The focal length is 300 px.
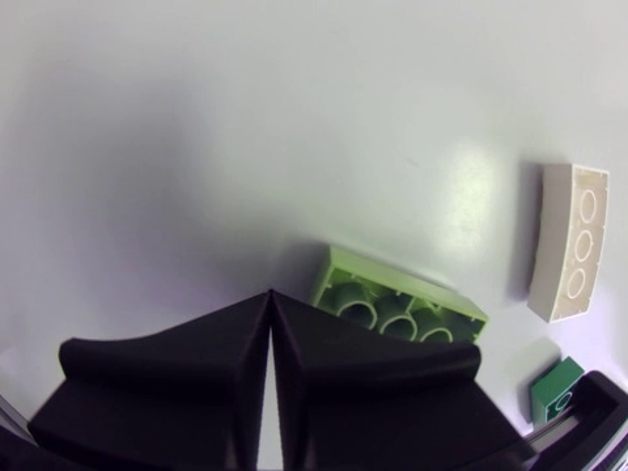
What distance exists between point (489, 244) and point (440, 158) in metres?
0.04

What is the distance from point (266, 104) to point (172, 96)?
39 mm

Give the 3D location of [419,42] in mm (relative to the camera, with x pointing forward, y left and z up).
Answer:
(92, -43, 72)

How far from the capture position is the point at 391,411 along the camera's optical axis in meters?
0.04

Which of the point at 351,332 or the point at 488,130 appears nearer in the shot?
the point at 351,332

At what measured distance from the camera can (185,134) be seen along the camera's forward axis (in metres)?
0.10

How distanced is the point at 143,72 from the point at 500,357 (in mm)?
211

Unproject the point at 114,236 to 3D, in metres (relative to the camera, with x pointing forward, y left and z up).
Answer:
(0.111, 0.087, -0.001)

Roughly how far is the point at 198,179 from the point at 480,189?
0.360 feet

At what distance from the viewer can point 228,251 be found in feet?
0.36

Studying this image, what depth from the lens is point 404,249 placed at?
0.11 meters

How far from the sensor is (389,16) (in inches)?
3.53

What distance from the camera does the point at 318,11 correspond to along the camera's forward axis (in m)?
0.09

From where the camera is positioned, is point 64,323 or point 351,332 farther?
point 64,323

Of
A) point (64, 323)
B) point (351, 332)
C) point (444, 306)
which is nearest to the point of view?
point (351, 332)

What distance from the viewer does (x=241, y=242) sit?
11.0cm

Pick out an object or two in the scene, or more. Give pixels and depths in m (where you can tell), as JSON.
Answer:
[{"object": "light green brick", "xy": [399, 308], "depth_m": 0.094}, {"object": "cream brick", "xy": [568, 242]}]

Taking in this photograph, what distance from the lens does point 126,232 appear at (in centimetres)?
11.0
